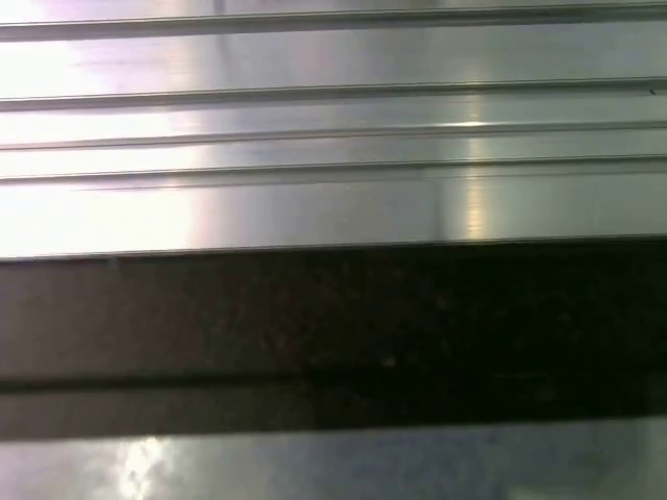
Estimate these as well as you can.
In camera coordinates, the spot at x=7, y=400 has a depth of 17.9cm.
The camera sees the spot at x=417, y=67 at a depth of 20.4cm.
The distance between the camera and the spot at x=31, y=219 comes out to 19.5cm.
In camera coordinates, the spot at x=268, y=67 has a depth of 20.4cm.
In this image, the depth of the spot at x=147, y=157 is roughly 20.0cm.
